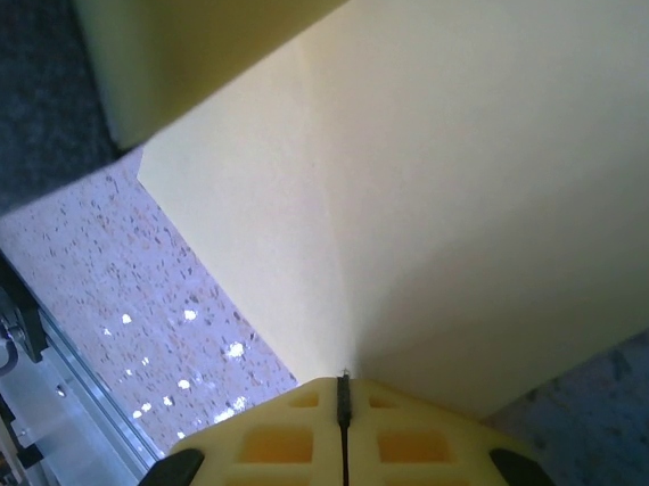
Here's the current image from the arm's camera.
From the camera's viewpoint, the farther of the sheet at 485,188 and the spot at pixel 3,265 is the spot at pixel 3,265.
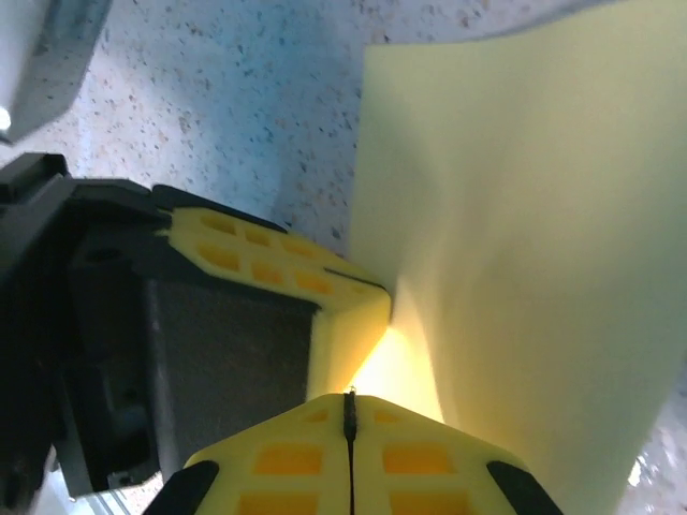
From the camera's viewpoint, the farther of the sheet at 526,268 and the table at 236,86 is the table.
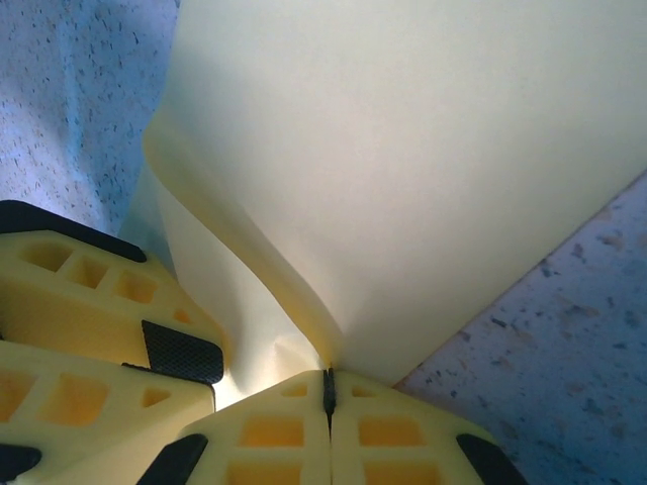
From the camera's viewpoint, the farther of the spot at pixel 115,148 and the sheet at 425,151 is the spot at pixel 115,148.
